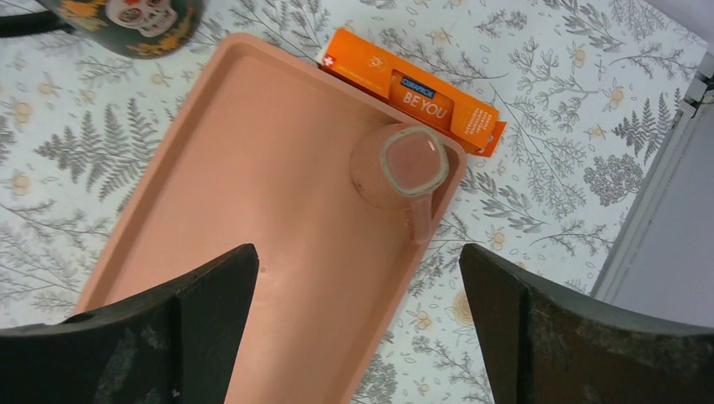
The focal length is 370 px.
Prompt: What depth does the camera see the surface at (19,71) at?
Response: about 296 millimetres

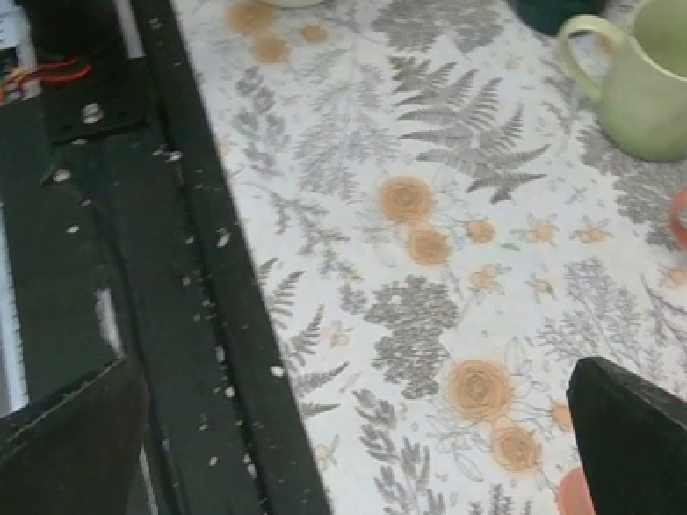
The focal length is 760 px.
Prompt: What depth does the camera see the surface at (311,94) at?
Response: about 585 millimetres

